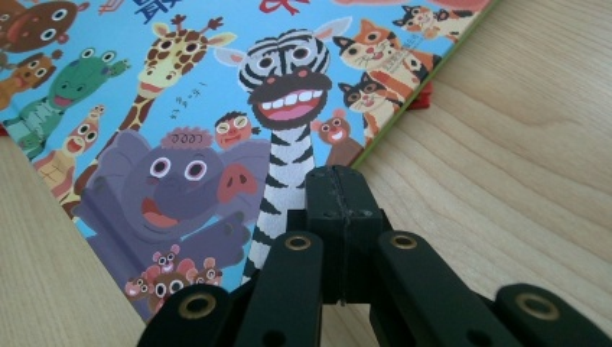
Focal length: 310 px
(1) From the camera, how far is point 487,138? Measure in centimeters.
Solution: Looks like 12.8 centimeters.
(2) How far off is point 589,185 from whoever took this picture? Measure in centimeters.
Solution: Looks like 11.3 centimeters.
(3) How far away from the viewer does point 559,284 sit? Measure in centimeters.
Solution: Roughly 10.2 centimeters.
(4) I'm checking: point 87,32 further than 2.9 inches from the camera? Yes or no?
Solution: yes
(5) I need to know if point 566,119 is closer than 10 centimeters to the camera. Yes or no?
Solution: no
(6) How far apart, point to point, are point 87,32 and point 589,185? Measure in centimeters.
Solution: Straight line: 24.4 centimeters.
